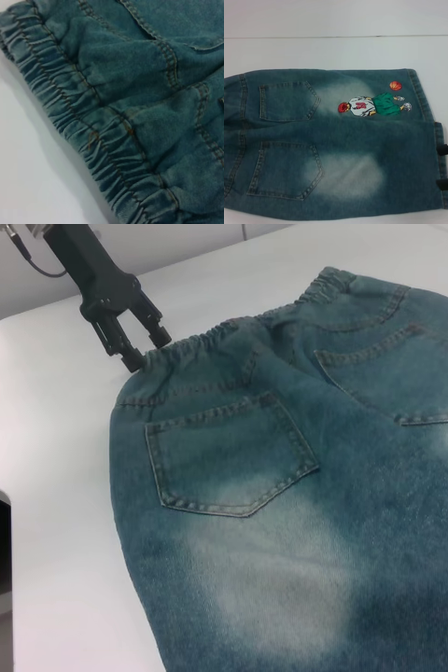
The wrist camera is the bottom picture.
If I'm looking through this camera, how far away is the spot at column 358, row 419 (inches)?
16.5 in
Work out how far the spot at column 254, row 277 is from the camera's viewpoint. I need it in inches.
28.8 in
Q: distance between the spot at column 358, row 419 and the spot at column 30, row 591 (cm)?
25.8 cm
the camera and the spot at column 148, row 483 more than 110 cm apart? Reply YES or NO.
NO
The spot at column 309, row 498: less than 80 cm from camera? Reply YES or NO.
YES
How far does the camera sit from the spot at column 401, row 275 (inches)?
25.2 in
